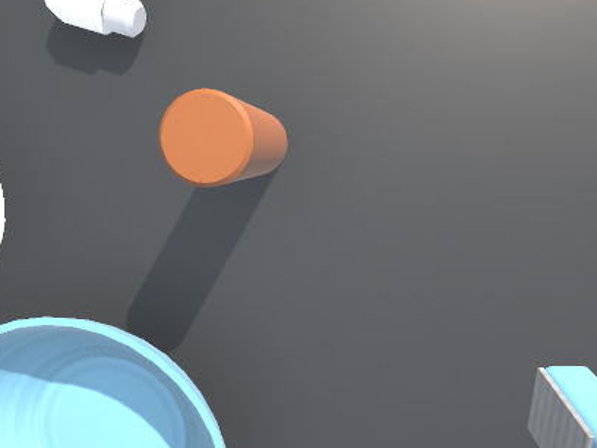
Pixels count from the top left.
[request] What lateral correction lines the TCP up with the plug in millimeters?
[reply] left: 72
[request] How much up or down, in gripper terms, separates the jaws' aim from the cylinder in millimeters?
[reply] up: 36
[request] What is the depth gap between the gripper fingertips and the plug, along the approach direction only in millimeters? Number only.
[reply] 128
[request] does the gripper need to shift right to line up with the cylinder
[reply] No
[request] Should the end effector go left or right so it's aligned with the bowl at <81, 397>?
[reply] left
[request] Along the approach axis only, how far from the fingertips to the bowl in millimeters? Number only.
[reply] 109
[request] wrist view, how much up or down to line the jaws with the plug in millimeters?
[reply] up: 75
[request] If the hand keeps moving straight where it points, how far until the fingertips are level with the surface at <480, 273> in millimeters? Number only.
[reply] 108
